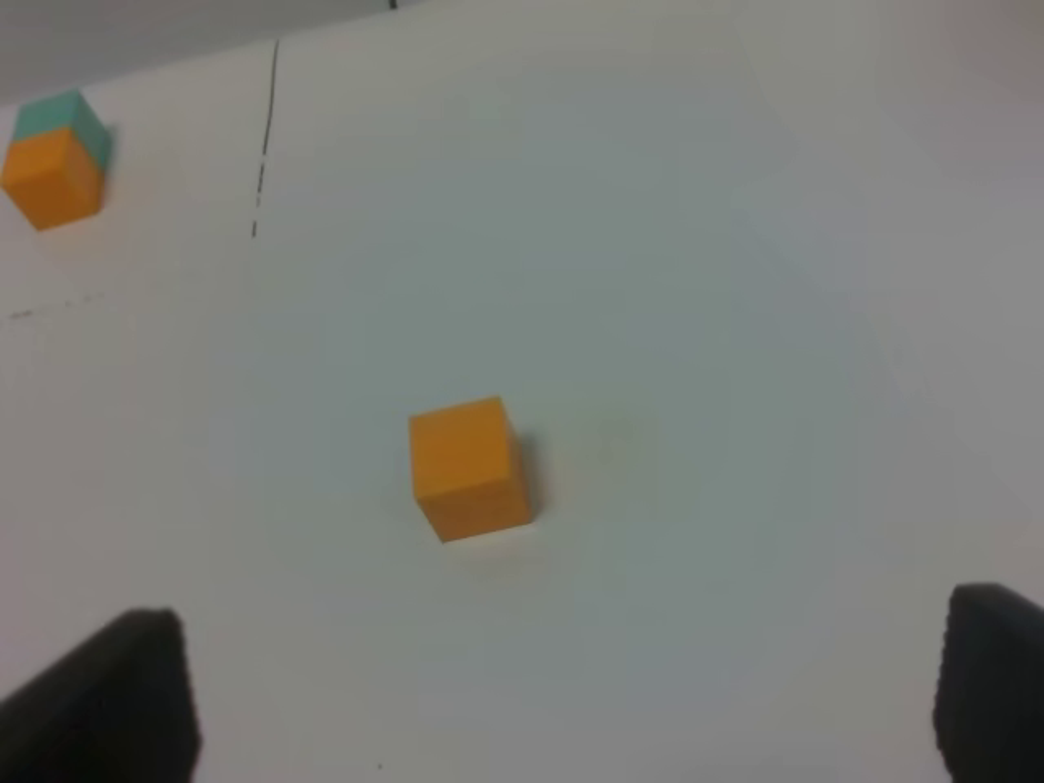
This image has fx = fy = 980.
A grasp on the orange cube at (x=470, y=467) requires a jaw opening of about four centimetres.
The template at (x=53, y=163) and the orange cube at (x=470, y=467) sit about thirty-seven centimetres from each other.
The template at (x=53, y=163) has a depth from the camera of fifty-nine centimetres.
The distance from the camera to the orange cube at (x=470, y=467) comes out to thirty-eight centimetres.
